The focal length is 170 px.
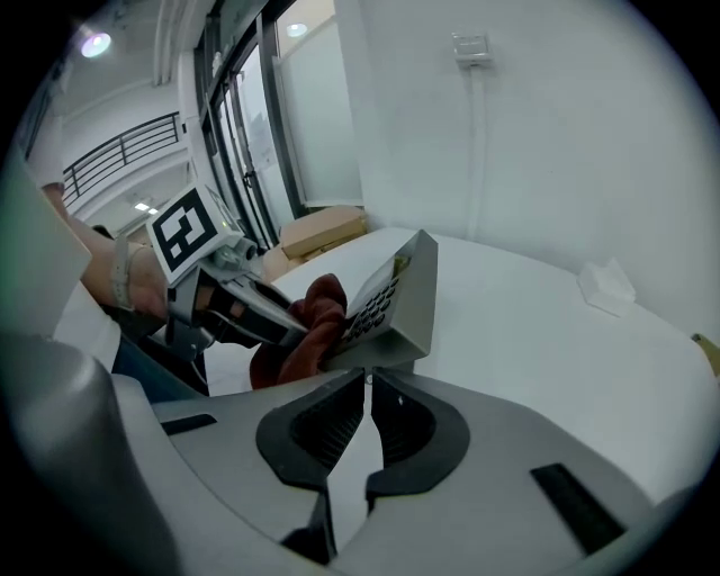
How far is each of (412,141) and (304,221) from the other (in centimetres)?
43.2

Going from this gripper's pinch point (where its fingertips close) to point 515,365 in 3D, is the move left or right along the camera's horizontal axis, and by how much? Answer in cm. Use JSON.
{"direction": "right", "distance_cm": 19.8}

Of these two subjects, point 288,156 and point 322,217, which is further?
point 288,156

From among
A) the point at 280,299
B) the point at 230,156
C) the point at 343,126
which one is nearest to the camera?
the point at 280,299

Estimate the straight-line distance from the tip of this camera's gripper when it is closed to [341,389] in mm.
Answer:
27

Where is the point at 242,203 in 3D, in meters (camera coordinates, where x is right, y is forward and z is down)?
(-1.672, 1.881, -1.105)

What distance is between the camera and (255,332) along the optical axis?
0.13m

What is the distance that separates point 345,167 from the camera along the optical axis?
2.916 ft

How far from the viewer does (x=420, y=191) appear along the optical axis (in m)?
0.45

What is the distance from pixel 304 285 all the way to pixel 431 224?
15.89 inches

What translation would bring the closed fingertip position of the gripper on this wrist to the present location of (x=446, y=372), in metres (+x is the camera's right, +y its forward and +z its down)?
(0.103, 0.073, 0.053)

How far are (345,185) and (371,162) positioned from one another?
56.1cm

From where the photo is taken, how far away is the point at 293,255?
47.7cm

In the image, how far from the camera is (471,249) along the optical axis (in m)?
0.38

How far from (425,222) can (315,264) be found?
13.88 inches

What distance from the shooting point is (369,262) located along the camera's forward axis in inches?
15.60

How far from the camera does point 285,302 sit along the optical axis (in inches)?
7.68

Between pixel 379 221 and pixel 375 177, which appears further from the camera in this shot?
pixel 379 221

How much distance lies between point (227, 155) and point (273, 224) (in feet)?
4.18

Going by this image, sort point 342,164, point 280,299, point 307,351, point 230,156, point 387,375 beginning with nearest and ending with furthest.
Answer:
point 387,375 → point 307,351 → point 280,299 → point 342,164 → point 230,156

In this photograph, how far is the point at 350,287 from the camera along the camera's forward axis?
0.33 meters

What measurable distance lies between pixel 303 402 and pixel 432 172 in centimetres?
53.8

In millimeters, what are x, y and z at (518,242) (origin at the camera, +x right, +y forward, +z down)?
(397, 349, -110)

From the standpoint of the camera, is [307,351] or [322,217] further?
[322,217]

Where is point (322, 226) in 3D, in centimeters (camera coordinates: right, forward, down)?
(-13.5, 50.6, -18.1)

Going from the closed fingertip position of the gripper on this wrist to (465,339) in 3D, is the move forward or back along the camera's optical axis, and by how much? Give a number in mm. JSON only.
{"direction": "forward", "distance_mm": 103}

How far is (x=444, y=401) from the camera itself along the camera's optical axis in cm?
6.3
